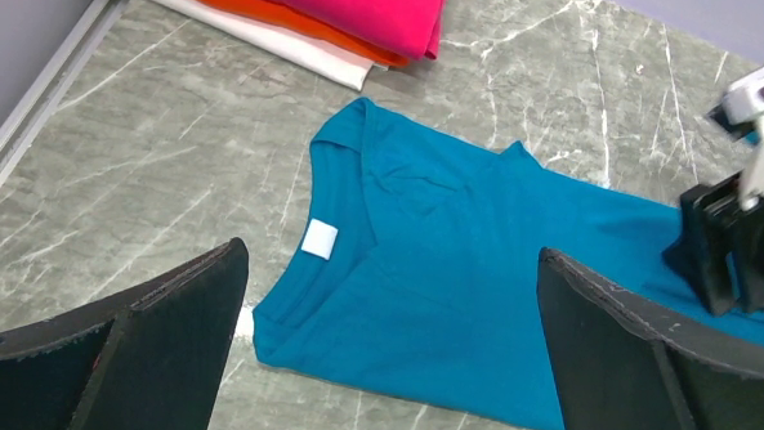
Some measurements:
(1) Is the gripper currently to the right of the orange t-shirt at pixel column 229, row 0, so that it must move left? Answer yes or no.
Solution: Yes.
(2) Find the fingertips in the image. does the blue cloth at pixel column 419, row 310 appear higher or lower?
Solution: The blue cloth at pixel column 419, row 310 is lower in the image.
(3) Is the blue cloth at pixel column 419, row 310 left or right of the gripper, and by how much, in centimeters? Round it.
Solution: Something like 1 cm to the right.
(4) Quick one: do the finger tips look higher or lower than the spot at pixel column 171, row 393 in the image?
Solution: The finger tips are higher in the image.
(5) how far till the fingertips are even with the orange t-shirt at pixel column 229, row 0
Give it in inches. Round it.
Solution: Still 12 in.
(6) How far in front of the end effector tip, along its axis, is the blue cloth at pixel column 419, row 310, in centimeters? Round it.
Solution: 10 cm more.
